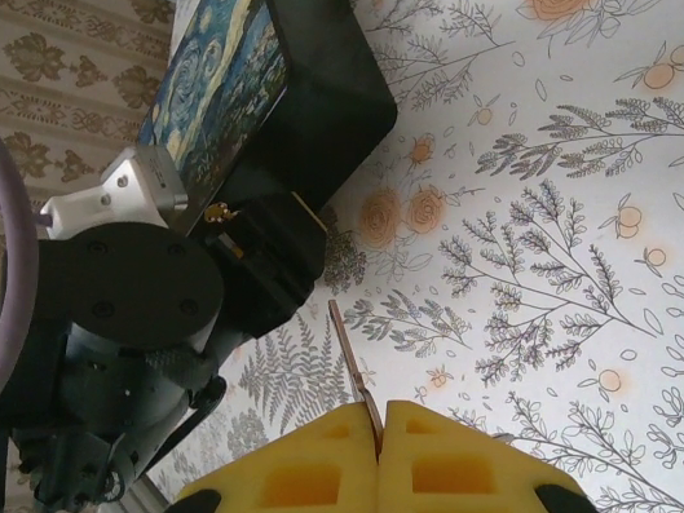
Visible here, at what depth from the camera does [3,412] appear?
17.8 centimetres

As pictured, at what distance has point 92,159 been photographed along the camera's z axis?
0.76 metres

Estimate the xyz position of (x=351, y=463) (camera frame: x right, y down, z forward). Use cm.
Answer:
(0.1, 2.9, 7.1)

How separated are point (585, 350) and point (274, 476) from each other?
0.19 metres

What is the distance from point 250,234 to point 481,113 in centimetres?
14.7

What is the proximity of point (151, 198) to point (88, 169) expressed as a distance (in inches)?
22.17

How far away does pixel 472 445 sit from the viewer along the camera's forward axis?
0.07 metres

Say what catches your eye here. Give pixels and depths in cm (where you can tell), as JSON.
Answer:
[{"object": "black box", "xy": [327, 82], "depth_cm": 28.8}, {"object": "padlock", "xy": [219, 213], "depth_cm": 31.1}, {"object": "key", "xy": [353, 365]}]

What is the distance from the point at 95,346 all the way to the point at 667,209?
0.21m

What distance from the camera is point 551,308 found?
0.759ft

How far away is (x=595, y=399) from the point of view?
8.33 inches

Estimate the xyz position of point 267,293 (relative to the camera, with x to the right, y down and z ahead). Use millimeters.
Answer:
(-40, 20, 276)

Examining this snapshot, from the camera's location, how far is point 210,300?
0.601 ft

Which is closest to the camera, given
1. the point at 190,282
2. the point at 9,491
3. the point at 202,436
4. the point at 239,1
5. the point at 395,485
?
the point at 395,485

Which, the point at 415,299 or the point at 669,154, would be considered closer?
the point at 669,154

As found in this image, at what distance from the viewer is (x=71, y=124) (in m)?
0.74

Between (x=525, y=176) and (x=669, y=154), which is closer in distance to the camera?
(x=669, y=154)

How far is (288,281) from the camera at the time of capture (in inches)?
11.39
